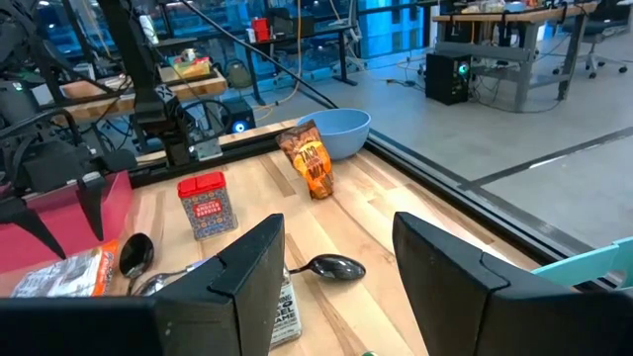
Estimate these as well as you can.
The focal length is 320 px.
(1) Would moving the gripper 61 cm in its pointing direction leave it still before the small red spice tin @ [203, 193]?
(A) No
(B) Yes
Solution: A
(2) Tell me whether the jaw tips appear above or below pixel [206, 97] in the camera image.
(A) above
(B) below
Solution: B
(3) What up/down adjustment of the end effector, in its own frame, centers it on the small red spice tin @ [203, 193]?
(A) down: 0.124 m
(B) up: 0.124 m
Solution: A
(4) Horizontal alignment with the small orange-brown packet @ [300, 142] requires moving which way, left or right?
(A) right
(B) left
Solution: B
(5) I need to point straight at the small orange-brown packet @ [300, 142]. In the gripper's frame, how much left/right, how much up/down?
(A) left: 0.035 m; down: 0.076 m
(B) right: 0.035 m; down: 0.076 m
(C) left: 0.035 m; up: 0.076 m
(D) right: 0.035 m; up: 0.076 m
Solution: A
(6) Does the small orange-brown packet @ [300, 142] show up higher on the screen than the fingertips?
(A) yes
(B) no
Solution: A
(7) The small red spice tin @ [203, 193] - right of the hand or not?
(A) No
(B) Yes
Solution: A
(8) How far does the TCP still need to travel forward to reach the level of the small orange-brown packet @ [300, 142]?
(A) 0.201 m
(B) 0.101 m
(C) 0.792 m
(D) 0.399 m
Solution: D
